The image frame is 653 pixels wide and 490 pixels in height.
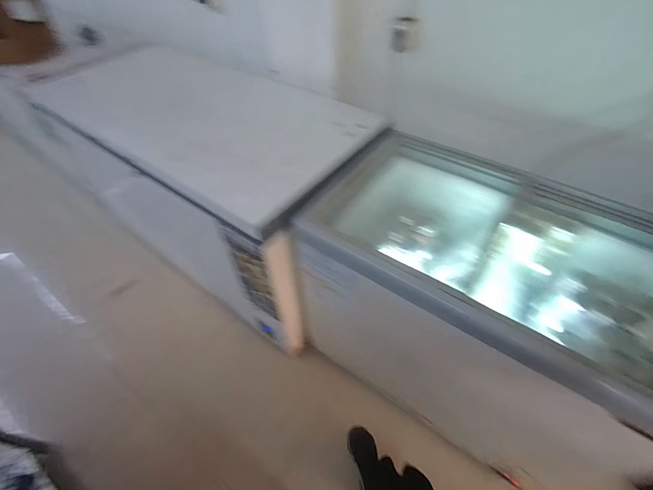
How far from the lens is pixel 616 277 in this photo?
0.94 metres

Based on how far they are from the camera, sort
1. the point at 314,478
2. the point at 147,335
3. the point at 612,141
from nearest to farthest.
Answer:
1. the point at 612,141
2. the point at 314,478
3. the point at 147,335

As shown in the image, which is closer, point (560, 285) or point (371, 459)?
point (560, 285)

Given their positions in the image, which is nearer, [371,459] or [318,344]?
[371,459]

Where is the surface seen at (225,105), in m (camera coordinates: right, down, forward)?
(-0.422, -0.583, 1.372)

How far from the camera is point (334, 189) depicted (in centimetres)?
102.0

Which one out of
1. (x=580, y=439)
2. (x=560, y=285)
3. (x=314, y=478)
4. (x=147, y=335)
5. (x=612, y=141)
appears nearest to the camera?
(x=560, y=285)

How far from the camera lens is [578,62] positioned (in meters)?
1.06

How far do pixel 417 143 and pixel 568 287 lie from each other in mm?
650

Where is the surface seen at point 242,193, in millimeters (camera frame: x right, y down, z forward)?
(-264, -160, 1026)

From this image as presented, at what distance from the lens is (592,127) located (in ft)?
3.75

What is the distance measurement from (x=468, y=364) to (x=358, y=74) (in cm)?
119.3

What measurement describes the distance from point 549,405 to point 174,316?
5.980ft

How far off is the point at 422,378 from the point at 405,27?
1321 mm

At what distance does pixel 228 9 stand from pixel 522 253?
149.4cm

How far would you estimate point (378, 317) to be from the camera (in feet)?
4.38

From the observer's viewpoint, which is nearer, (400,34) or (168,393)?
(400,34)

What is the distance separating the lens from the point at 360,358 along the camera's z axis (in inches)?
55.01

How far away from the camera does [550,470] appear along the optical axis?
3.413 ft

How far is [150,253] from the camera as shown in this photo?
2006 mm

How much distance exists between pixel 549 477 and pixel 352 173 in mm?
1160

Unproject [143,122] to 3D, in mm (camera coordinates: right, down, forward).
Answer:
(-710, -475, 1274)

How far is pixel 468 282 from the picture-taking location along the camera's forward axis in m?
0.78
